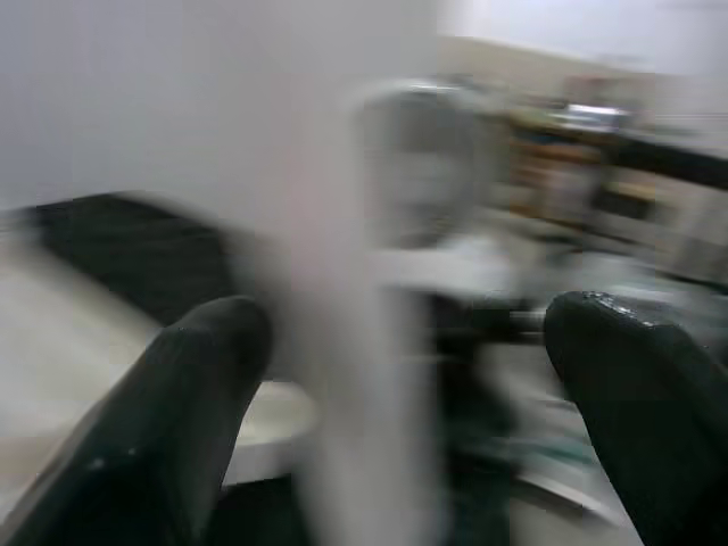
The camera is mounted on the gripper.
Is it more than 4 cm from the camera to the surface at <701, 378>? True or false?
True.
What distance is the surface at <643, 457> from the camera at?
6.9 cm.
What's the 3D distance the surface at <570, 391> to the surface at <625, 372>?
2.0 cm.
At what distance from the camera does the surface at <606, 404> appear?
7.9 cm.
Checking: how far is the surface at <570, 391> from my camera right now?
9.3 cm.
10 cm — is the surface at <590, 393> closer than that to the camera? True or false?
True.
